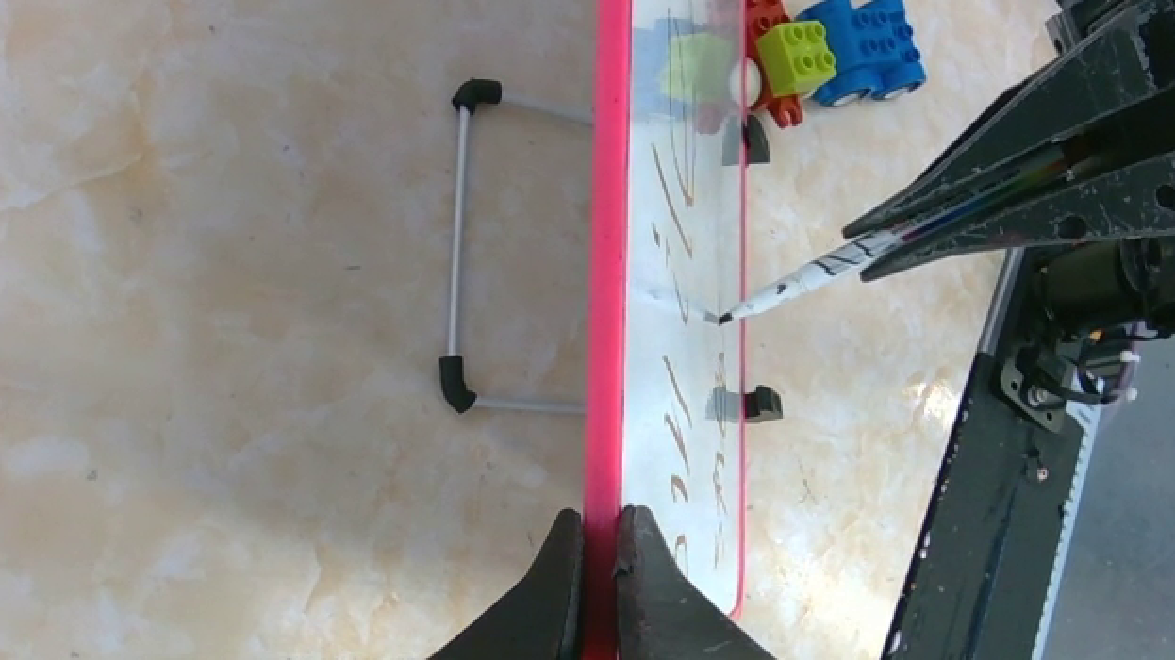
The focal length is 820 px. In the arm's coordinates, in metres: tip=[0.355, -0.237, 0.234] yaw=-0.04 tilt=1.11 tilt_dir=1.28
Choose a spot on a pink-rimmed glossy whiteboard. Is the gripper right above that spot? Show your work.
Pink-rimmed glossy whiteboard: at (640, 247)
Spot straight below the gripper: (373, 549)
Gap right in the picture ≈ 0.006 m
Gap up in the picture ≈ 0.054 m
Picture right, in the arm's axes = (cos(yaw), sin(yaw)) = (cos(-0.04), sin(-0.04)) = (0.999, -0.040)
Picture up, in the arm's axes = (-sin(yaw), cos(yaw)) = (0.040, 0.999)
Move = gap right × picture right + gap up × picture up = 0.006 × (0.999, -0.040) + 0.054 × (0.040, 0.999) = (0.008, 0.054) m
New position = tip + move = (0.355, -0.237) + (0.008, 0.054) = (0.363, -0.183) m
Distance to move = √(0.008² + 0.054²) = 0.055 m
Lined up (within 0.02 m)? 0.055 ≥ 0.02, so no
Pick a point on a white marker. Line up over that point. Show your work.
White marker: at (860, 251)
Spot straight below the gripper: (373, 549)
Gap right in the picture ≈ 0.136 m
Gap up in the picture ≈ 0.104 m
Picture right, in the arm's axes = (cos(yaw), sin(yaw)) = (cos(-0.04), sin(-0.04)) = (0.999, -0.040)
Picture up, in the arm's axes = (-sin(yaw), cos(yaw)) = (0.040, 0.999)
Move = gap right × picture right + gap up × picture up = 0.136 × (0.999, -0.040) + 0.104 × (0.040, 0.999) = (0.140, 0.098) m
New position = tip + move = (0.355, -0.237) + (0.140, 0.098) = (0.495, -0.139) m
Distance to move = √(0.140² + 0.098²) = 0.171 m
Lined up before moving (within 0.02 m)? 0.171 ≥ 0.02, so no
